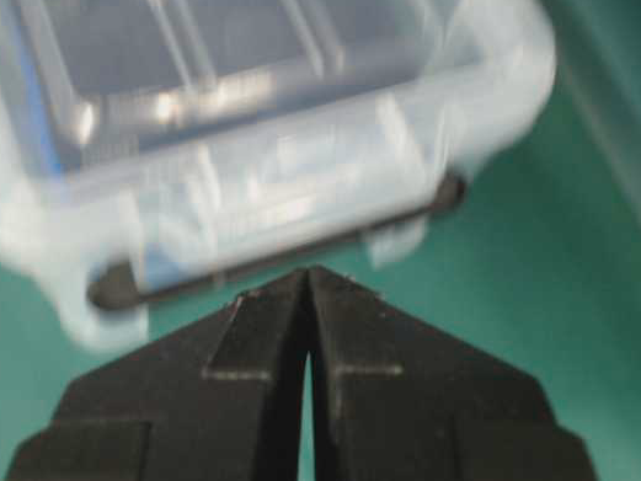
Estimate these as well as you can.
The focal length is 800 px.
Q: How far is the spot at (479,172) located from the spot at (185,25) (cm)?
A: 16.7 cm
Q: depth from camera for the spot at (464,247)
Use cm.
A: 40.6 cm
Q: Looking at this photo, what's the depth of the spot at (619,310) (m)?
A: 0.406 m
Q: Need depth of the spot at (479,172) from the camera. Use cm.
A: 41.9 cm
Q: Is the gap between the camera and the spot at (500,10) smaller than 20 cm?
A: nope
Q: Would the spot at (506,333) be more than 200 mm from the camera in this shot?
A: yep
